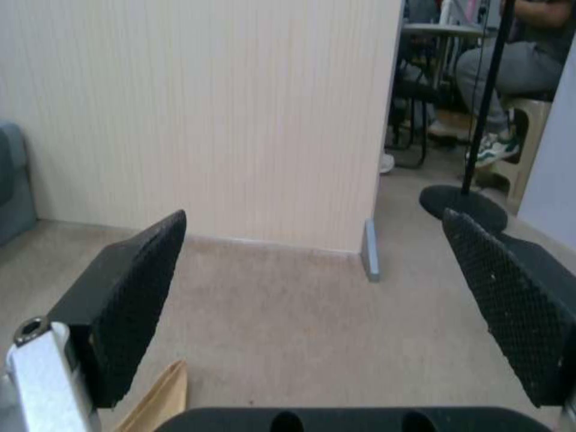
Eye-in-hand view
Question: Find the distance between the spot at pixel (438, 361) and the camera.
a: 71.9 centimetres
b: 156.9 centimetres
c: 15.1 centimetres
d: 33.0 centimetres
Answer: a

Question: Find the distance between the spot at pixel (201, 171) and the camera.
a: 100.8 centimetres
b: 29.4 centimetres
c: 54.4 centimetres
d: 15.8 centimetres
Answer: a

Question: Find the distance between the spot at pixel (290, 393) and the camera.
a: 129.6 centimetres
b: 62.0 centimetres
c: 29.7 centimetres
Answer: b

Question: Find the distance between the spot at pixel (412, 246) and the camera.
a: 116.3 centimetres
b: 62.9 centimetres
Answer: a

Question: Find the distance between the spot at pixel (506, 96) and the camera.
a: 162.0 centimetres
b: 98.5 centimetres
Answer: a

Question: Find the distance between the spot at pixel (417, 235) and the camera.
a: 125.1 centimetres
b: 231.9 centimetres
Answer: a

Question: Along the viewing direction, how far away is the spot at pixel (187, 305)?
a: 18.2 centimetres
b: 38.3 centimetres
c: 8.7 centimetres
d: 80.7 centimetres
Answer: d

Question: what's the real distance the spot at pixel (201, 171) to the spot at pixel (506, 96)
a: 169.3 centimetres
b: 64.4 centimetres
c: 104.5 centimetres
d: 274.5 centimetres
Answer: a

